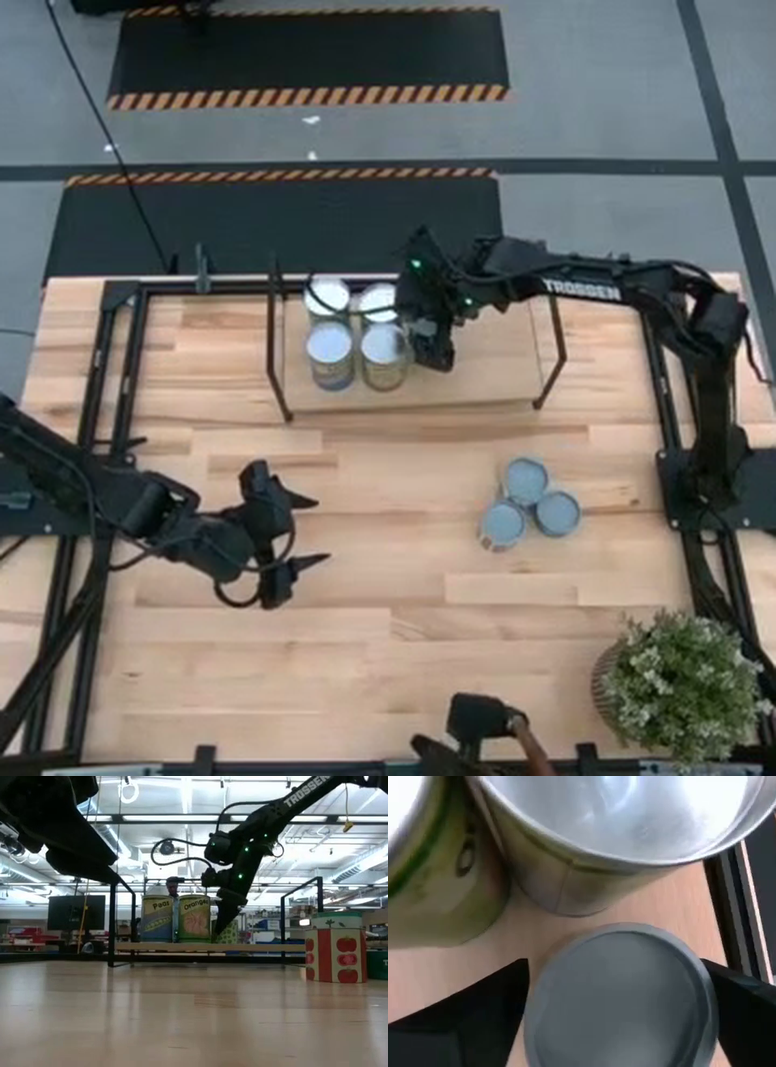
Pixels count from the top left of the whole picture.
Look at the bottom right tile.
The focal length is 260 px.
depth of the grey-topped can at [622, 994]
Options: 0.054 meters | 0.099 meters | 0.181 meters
0.099 meters
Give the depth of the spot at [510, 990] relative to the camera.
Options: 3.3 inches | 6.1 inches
3.3 inches
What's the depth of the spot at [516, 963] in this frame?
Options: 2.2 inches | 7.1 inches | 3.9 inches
3.9 inches
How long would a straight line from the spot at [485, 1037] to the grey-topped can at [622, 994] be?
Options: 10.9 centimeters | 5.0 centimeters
5.0 centimeters
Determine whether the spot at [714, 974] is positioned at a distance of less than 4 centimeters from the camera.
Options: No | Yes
No
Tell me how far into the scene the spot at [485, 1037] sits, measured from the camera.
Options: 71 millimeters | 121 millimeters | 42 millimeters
71 millimeters
